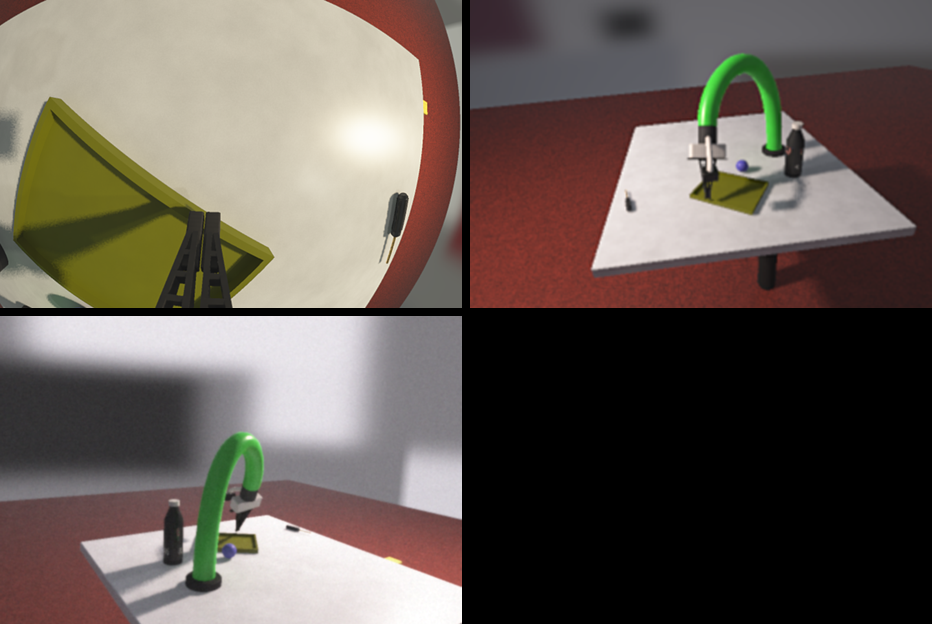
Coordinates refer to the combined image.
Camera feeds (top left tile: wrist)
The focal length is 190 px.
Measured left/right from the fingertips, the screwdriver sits 22.0 centimeters to the right.
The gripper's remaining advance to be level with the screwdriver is 1.5 centimeters.
